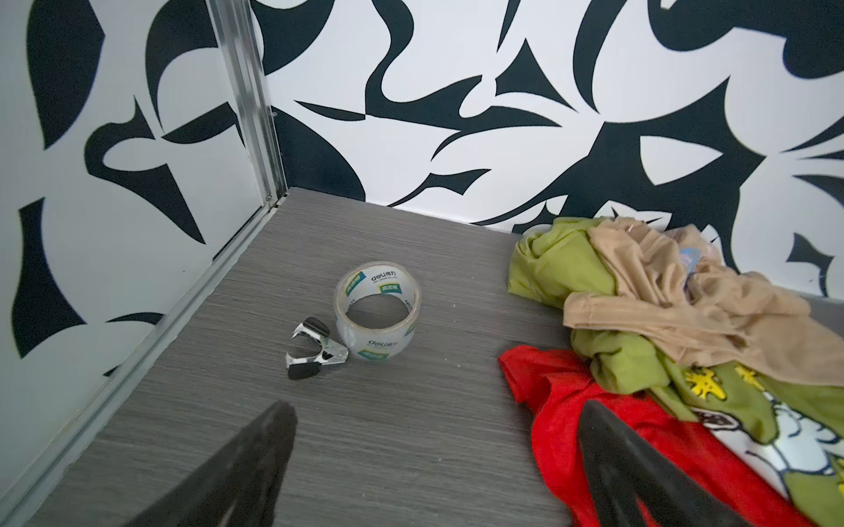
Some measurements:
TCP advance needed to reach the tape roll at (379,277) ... 229 mm.
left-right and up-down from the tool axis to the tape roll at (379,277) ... 57 mm to the left / 88 mm down.
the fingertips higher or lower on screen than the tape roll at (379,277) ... Lower.
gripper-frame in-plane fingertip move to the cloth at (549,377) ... 105 mm to the right / 121 mm down.
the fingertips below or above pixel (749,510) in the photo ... Above.
